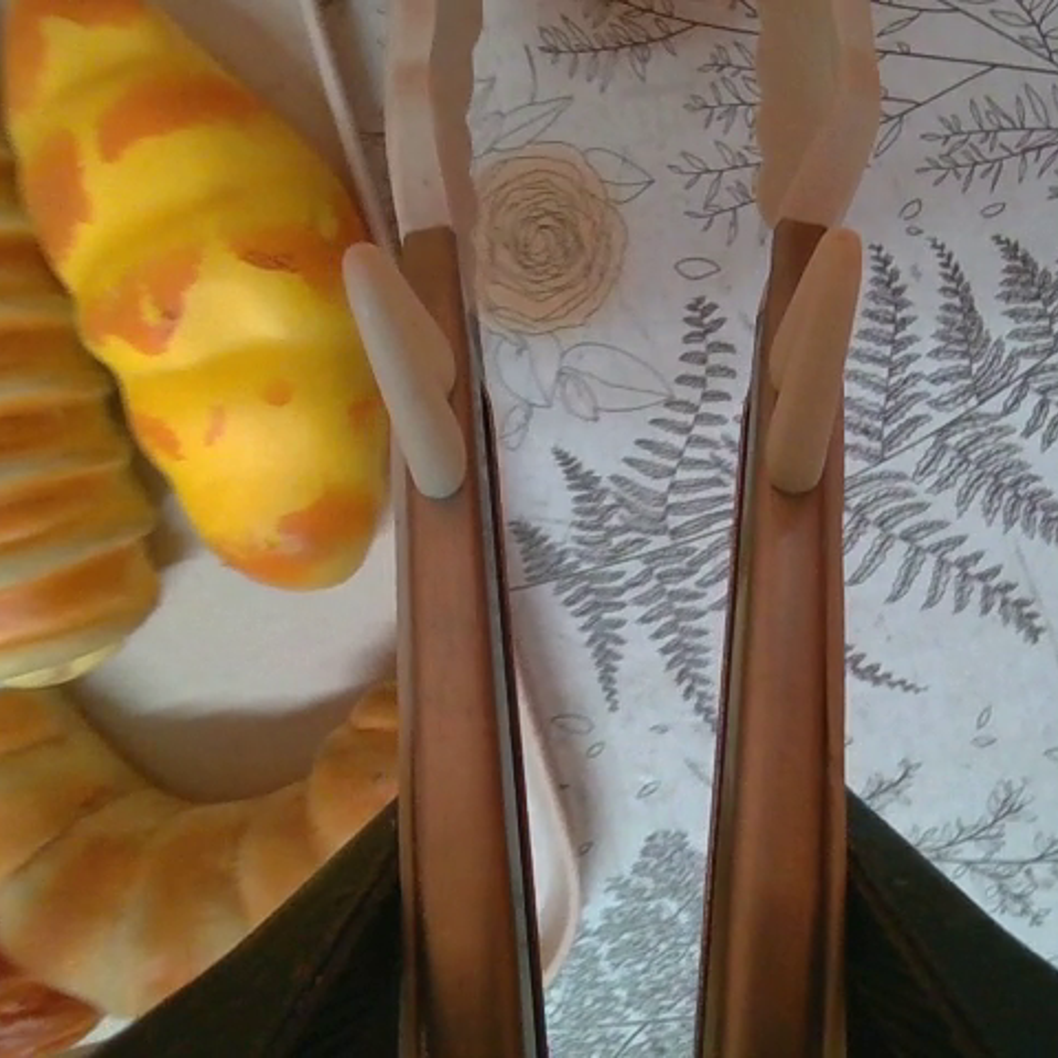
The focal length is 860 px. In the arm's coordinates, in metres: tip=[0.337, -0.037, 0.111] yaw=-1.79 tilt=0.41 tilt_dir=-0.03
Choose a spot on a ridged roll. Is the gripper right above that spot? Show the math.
Ridged roll: pixel (20, 508)
Where the gripper would land: (651, 647)
Error right in the picture ≈ -0.120 m
Error up in the picture ≈ 0.035 m
Picture right, in the arm's axes = (cos(yaw), sin(yaw)) = (cos(-1.79), sin(-1.79)) = (-0.217, -0.976)
Picture up, in the arm's axes = (-sin(yaw), cos(yaw)) = (0.976, -0.217)
Move = error right × picture right + error up × picture up = -0.120 × (-0.217, -0.976) + 0.035 × (0.976, -0.217) = (0.060, 0.110) m
Goal = tip + move = (0.337, -0.037) + (0.060, 0.110) = (0.397, 0.073) m
Length of the move = √(0.060² + 0.110²) = 0.125 m
Lined up (within 0.02 m)? 0.125 ≥ 0.02, so no
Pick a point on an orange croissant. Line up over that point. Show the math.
Orange croissant: pixel (124, 887)
Where the gripper would land: (651, 647)
Error right in the picture ≈ -0.106 m
Error up in the picture ≈ -0.042 m
Picture right, in the arm's axes = (cos(yaw), sin(yaw)) = (cos(-1.79), sin(-1.79)) = (-0.217, -0.976)
Picture up, in the arm's axes = (-sin(yaw), cos(yaw)) = (0.976, -0.217)
Move = error right × picture right + error up × picture up = -0.106 × (-0.217, -0.976) + (-0.042) × (0.976, -0.217) = (-0.018, 0.113) m
Goal = tip + move = (0.337, -0.037) + (-0.018, 0.113) = (0.319, 0.076) m
Length of the move = √((-0.018)² + 0.113²) = 0.114 m
Lined up to begin with (within 0.02 m)? 0.114 ≥ 0.02, so no
